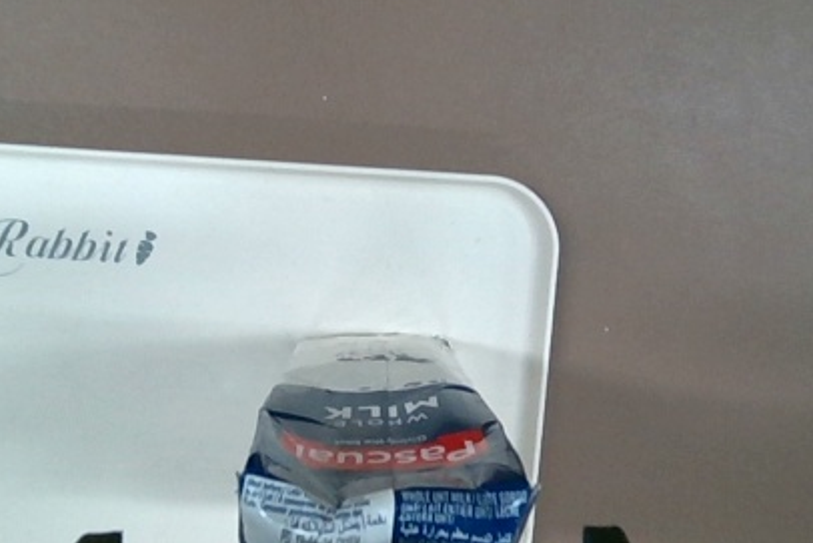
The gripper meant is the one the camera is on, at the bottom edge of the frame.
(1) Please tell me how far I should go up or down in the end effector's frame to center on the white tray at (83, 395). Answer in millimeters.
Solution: Down by 30 mm.
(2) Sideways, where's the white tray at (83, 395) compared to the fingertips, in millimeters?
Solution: Left by 143 mm.
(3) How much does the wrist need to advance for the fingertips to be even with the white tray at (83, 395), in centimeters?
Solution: Approximately 20.9 cm.
